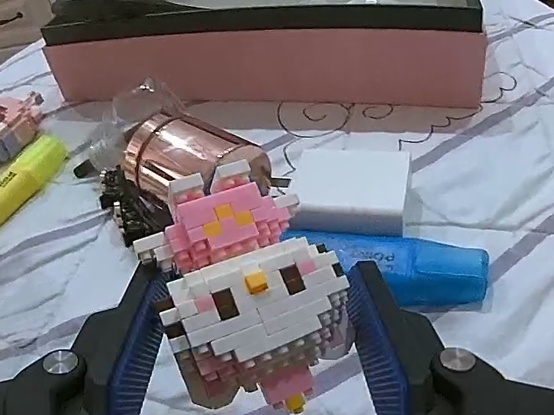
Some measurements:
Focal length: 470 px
The vertical direction in the picture that takes the blue tube to the white charger block at (355, 191) is up.
the way the blue tube has to move sideways to be horizontally centred in the shot: left.
